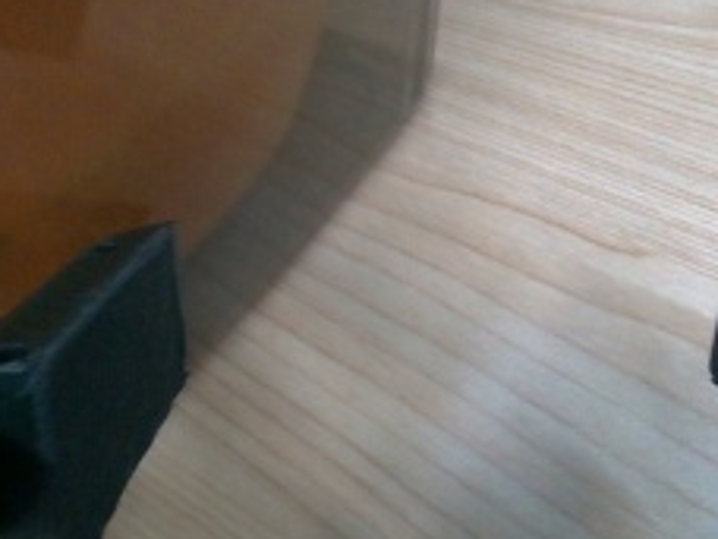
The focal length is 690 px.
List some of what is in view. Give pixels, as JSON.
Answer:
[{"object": "wall", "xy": [29, 92]}]

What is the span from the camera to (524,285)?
0.470ft

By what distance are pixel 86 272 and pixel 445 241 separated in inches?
3.42

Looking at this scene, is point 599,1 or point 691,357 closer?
point 691,357

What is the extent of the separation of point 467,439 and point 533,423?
0.041 ft

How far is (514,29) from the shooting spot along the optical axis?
7.61 inches

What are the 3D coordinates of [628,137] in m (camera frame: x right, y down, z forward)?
(0.066, -0.033, 0.165)

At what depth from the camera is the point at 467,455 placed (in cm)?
12.3

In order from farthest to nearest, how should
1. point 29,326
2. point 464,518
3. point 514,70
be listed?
1. point 514,70
2. point 464,518
3. point 29,326

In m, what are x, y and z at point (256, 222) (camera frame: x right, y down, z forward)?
(-0.024, -0.011, 0.160)

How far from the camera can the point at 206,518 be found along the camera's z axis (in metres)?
0.122

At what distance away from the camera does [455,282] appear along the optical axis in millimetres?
145

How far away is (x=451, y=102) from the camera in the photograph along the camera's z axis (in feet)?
0.584

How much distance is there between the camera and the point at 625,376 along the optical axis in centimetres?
12.9

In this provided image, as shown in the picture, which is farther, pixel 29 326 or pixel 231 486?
pixel 231 486

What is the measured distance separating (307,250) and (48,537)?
3.64 inches

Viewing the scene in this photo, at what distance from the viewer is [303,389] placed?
0.441ft

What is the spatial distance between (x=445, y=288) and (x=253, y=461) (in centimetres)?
5.2
